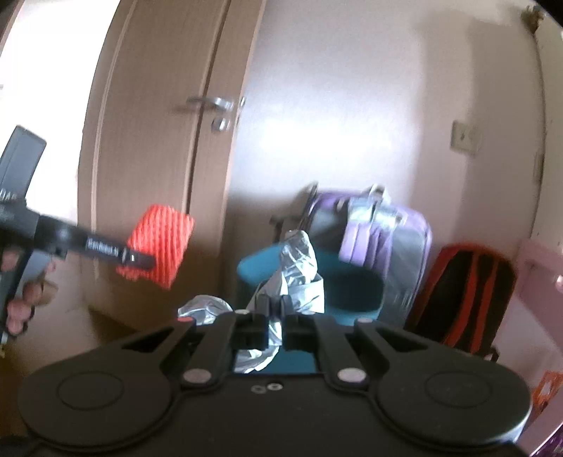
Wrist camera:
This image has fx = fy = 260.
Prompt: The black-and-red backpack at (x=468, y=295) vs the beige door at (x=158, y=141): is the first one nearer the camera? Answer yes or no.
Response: Yes.

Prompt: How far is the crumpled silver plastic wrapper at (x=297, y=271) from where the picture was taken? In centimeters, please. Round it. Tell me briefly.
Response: The crumpled silver plastic wrapper at (x=297, y=271) sits 14 centimeters from the camera.

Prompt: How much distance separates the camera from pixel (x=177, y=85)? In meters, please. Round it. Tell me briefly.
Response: Measured from the camera, pixel (x=177, y=85) is 0.75 meters away.

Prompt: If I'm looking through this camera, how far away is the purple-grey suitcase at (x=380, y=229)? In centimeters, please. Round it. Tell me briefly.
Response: The purple-grey suitcase at (x=380, y=229) has a depth from the camera of 52 centimeters.

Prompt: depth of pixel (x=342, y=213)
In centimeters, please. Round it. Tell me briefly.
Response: In camera coordinates, pixel (x=342, y=213) has a depth of 55 centimeters.

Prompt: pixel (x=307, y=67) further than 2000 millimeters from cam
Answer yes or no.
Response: No.

